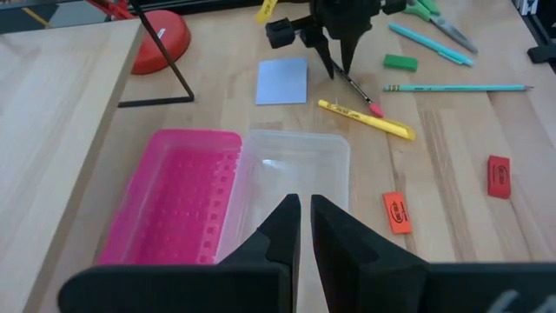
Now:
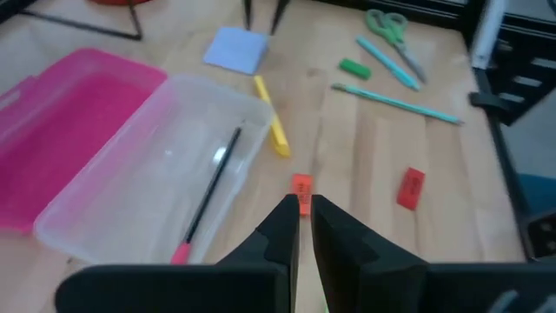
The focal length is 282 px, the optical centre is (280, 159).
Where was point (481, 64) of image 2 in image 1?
[531, 8]
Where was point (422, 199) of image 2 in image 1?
[514, 185]
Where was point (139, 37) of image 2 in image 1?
[192, 98]
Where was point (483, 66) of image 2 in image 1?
[533, 10]
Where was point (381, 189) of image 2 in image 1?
[469, 185]
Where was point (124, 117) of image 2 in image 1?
[214, 183]
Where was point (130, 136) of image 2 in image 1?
[228, 199]
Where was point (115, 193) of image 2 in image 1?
hidden
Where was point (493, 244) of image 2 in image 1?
out of view
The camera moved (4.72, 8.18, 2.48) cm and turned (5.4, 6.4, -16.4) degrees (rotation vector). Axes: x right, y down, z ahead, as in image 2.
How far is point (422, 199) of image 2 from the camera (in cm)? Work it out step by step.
In image 1: (514, 185)
Lens distortion: small
Without the rotation = (514, 185) rotated by (-5.4, -6.4, 16.4) degrees = (451, 266)
Parallax in y = 266 - 199 = 67 px
Pixels from centre = 266 - 159 = 107 px
Depth = (focal length * move down - pixels from centre * move ahead) / parallax = (282 * 8.18 - 107 * 2.48) / 67 = (2306.76 - 265.36) / 67 = 2041.4 / 67 = 30.5 cm
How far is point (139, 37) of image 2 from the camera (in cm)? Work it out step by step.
In image 1: (192, 98)
Lens distortion: small
Without the rotation = (192, 98) rotated by (-5.4, -6.4, 16.4) degrees = (176, 96)
Parallax in y = 96 - 37 = 59 px
Pixels from centre = 96 - 159 = -63 px
Depth = (focal length * move down - pixels from centre * move ahead) / parallax = (282 * 8.18 - (-63) * 2.48) / 59 = (2306.76 - (-156.24)) / 59 = 2463 / 59 = 41.7 cm
